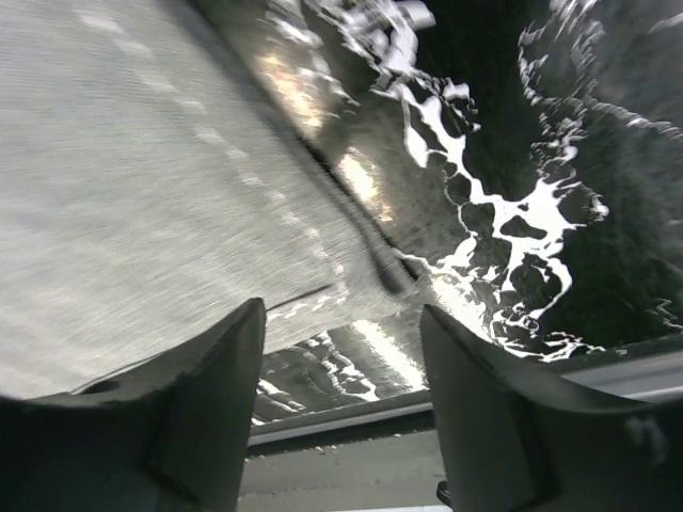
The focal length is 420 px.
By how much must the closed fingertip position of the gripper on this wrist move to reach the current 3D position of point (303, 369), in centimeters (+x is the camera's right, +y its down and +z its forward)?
(-2.4, 4.8, 10.9)

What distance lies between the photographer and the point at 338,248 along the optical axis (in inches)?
7.35

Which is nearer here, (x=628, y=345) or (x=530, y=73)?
(x=530, y=73)

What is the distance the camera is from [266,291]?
21.4 centimetres

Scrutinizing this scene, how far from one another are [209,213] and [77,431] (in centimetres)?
14.7

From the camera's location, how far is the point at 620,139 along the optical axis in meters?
0.136

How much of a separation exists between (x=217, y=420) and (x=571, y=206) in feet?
0.461

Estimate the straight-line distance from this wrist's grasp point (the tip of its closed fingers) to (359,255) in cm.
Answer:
4.5

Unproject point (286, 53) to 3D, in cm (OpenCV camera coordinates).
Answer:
(-1.9, -6.7, 13.5)

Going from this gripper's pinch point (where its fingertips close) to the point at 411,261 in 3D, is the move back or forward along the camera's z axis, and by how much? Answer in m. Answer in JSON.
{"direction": "forward", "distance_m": 0.037}

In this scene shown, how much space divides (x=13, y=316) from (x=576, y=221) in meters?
0.331

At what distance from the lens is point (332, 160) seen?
0.519 feet

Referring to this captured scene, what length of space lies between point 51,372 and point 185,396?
0.316 m

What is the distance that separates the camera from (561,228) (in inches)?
6.37

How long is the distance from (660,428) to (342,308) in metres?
0.176

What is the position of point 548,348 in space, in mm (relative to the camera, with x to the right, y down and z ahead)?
(102, 44, 209)

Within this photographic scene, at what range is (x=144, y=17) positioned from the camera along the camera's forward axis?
134mm

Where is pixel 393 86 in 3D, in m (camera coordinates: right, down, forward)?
(0.016, -0.057, 0.137)

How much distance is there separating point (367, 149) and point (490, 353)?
88 mm

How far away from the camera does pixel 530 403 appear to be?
64mm

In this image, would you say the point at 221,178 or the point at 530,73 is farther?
the point at 221,178

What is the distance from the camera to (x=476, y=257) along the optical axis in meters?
0.178

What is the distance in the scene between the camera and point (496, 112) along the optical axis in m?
0.137

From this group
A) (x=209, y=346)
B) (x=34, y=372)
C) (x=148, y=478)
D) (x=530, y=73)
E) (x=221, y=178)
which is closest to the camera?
(x=148, y=478)

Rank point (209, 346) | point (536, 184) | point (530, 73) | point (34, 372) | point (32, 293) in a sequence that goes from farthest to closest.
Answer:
point (34, 372) > point (32, 293) > point (536, 184) > point (530, 73) > point (209, 346)

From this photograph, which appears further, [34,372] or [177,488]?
[34,372]

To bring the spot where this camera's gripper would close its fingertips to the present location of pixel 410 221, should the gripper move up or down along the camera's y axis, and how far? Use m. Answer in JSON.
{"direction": "up", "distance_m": 0.035}
